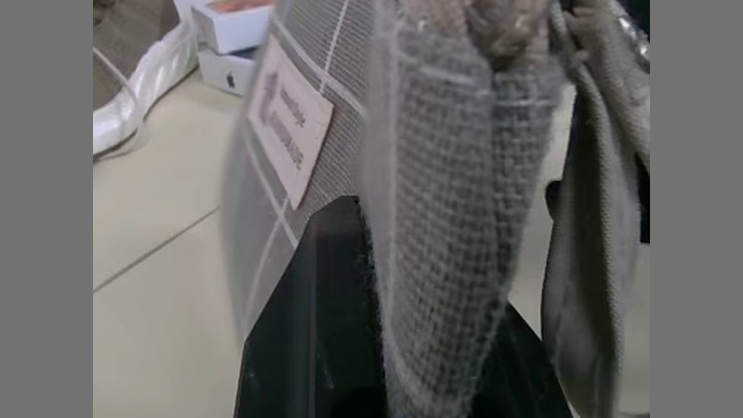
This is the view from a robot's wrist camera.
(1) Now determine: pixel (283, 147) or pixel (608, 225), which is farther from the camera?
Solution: Pixel (283, 147).
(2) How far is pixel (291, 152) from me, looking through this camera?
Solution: 130 mm.
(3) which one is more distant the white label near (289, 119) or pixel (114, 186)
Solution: Pixel (114, 186).
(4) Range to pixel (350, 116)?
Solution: 109 mm.
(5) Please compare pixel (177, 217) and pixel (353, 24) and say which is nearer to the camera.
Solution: Pixel (353, 24).
